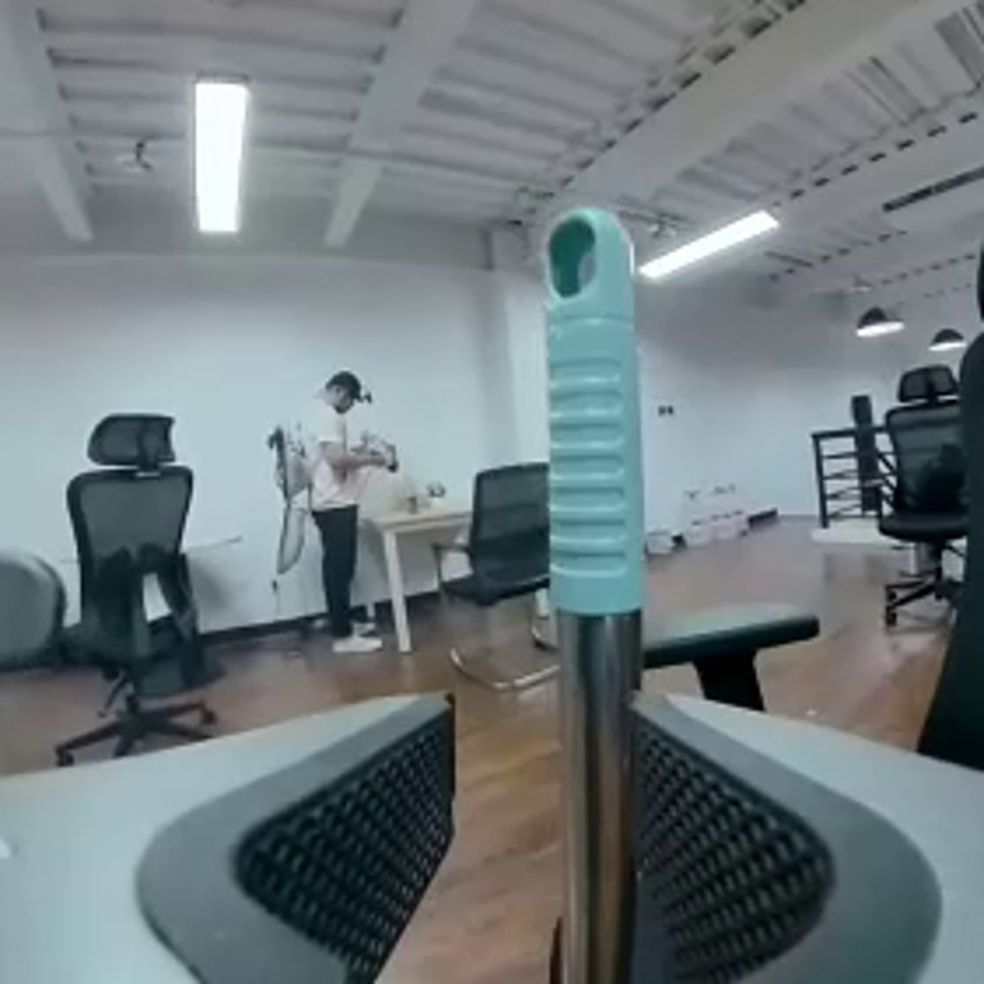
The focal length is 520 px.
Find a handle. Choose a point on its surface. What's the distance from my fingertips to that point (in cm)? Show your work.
Where the fingertips would meet: at (514, 690), depth ≈ 10.7 cm
Handle: at (586, 572), depth ≈ 11.7 cm
Ahead = object depth - fingertip depth = 11.7 - 10.7 = 1.0 cm
Right of the fingertips ≈ 1.6 cm
Down from the fingertips ≈ -2.4 cm
Total distance = √(ahead² + right² + down²) = √(1.0² + 1.6² + (-2.4)²) = 3.1 cm
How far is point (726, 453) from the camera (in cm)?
526.5
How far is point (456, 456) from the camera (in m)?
3.881
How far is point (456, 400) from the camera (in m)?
3.909
